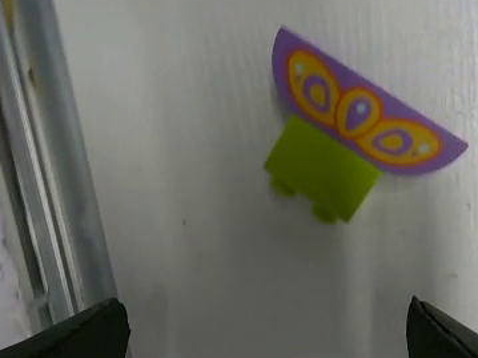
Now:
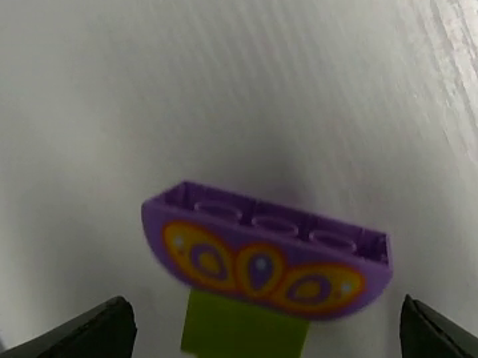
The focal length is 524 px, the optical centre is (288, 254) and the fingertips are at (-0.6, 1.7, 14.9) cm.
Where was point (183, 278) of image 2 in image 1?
[291, 102]
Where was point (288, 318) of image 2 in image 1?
[365, 163]
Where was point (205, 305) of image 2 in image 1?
[299, 133]
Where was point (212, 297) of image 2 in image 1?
[308, 127]
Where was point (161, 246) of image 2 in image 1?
[283, 67]
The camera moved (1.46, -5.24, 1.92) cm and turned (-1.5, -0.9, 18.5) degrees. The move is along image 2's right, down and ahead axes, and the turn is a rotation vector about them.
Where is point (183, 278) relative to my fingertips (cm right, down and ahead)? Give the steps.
Match in image 1: (291, 102)
Lens distortion: small
With the camera's turn undone = (291, 102) rotated by (1.5, 0.9, -18.5) degrees = (248, 93)
Parallax in y = 93 − 278 = -185 px
Pixels from centre = 93 − 254 = -161 px
Depth = (focal length × move down − pixels from centre × move ahead) ÷ parallax = (524 × (-5.24) − (-161) × 1.92) ÷ (-185) = (-2745.76 − (-309.12)) ÷ (-185) = -2436.64 ÷ (-185) = 13.2 cm
Right of the camera = (x − centre x) × depth ÷ focal length = (183 − 288) × 13.2 ÷ 524 = -2.6 cm
Down from the camera = (y − centre y) × depth ÷ focal length = (278 − 254) × 13.2 ÷ 524 = 0.6 cm
Offset = (right, down, depth) − fingertips = (-2.6, 0.6, 13.2) − (-0.6, 1.7, 14.9) = (-2.0, -1.1, -1.7) cm
Would closing now pinch that exact spot? no
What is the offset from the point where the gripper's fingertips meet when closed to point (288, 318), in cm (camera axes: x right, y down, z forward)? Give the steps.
Match in image 1: (365, 163)
Lens distortion: small
With the camera's turn undone = (365, 163) rotated by (1.5, 0.9, -18.5) degrees = (338, 128)
Parallax in y = 128 − 318 = -190 px
Pixels from centre = 128 − 254 = -126 px
Depth = (focal length × move down − pixels from centre × move ahead) ÷ parallax = (524 × (-5.24) − (-126) × 1.92) ÷ (-190) = (-2745.76 − (-241.92)) ÷ (-190) = -2503.84 ÷ (-190) = 13.2 cm
Right of the camera = (x − centre x) × depth ÷ focal length = (288 − 288) × 13.2 ÷ 524 = 0.0 cm
Down from the camera = (y − centre y) × depth ÷ focal length = (318 − 254) × 13.2 ÷ 524 = 1.6 cm
Offset = (right, down, depth) − fingertips = (0.0, 1.6, 13.2) − (-0.6, 1.7, 14.9) = (0.6, -0.1, -1.7) cm
Would closing now pinch that exact spot? maybe
